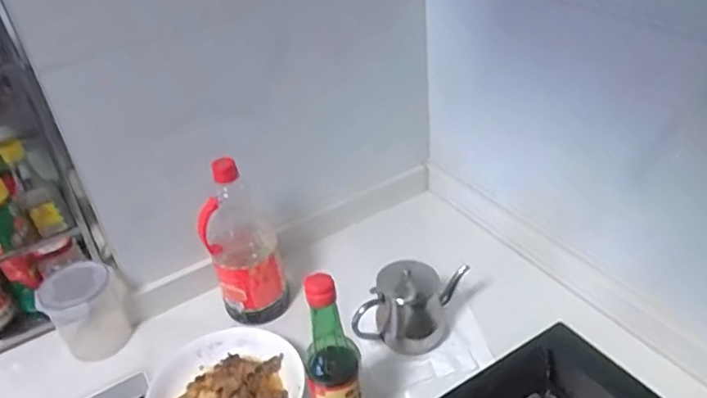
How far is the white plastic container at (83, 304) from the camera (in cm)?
91.6
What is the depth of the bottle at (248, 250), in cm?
87.2
